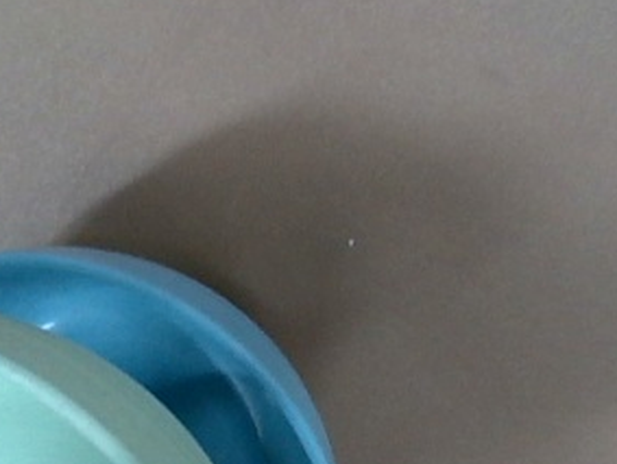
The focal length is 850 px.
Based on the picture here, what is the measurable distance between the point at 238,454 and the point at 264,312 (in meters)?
0.037

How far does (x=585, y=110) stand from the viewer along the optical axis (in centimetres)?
19.4

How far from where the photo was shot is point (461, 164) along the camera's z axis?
201 millimetres

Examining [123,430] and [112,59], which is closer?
[123,430]

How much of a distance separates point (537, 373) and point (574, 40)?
0.264 feet

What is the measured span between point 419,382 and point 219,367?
0.052 metres

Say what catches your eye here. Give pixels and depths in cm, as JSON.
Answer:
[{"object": "blue bowl", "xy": [206, 388], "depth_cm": 21.4}]

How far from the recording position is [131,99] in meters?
0.210

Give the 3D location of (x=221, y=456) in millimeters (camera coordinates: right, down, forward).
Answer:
(-23, 58, 215)

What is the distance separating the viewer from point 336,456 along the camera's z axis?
8.86 inches

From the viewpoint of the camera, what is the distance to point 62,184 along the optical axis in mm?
218

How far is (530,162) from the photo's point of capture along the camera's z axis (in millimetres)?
198

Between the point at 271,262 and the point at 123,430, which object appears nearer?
the point at 123,430

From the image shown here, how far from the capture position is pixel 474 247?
205 mm

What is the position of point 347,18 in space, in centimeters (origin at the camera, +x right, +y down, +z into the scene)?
(0.9, -4.8, 19.7)

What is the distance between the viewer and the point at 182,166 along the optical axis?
21.2 cm

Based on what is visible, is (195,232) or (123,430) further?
(195,232)
